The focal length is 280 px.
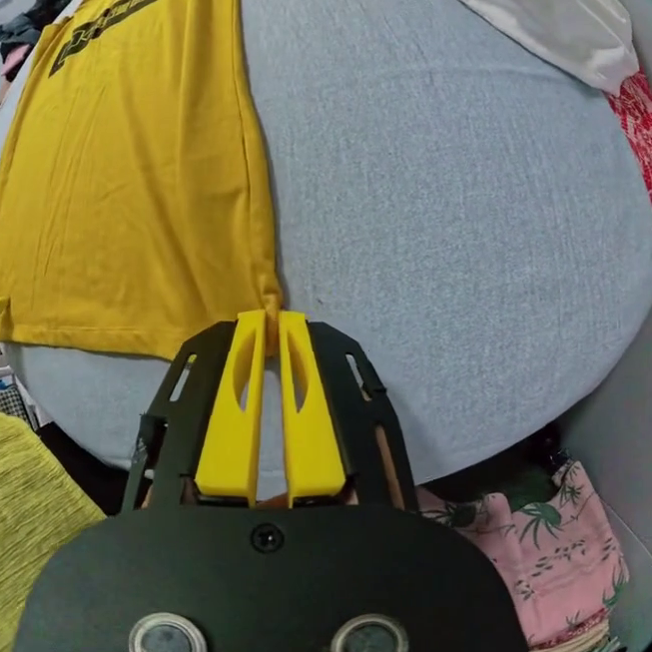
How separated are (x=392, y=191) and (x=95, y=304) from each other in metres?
0.28

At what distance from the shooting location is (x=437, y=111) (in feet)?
0.53

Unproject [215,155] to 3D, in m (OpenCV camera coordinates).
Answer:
(-0.080, -0.132, 0.179)

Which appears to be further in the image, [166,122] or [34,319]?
[34,319]

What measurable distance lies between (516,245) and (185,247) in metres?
0.24

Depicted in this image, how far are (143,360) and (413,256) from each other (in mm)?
227

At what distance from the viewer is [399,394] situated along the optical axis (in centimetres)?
18.0

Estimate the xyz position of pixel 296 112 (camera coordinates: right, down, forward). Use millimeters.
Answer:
(-16, -161, 174)

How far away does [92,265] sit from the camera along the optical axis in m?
0.20

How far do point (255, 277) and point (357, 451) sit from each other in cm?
14.2

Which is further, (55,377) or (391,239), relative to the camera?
(55,377)

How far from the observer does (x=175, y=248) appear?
0.19m

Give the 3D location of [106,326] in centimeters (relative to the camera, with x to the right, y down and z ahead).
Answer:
(-20.1, 0.1, 20.5)

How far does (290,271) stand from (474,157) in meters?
0.15

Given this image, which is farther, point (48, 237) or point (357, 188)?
point (48, 237)

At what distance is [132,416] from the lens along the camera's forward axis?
0.685 feet

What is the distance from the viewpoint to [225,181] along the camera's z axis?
179 mm

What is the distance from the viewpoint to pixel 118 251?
19.8cm

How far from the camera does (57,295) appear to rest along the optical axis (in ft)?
0.69

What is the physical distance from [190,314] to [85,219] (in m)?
0.17

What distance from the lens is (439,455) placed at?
0.588 feet
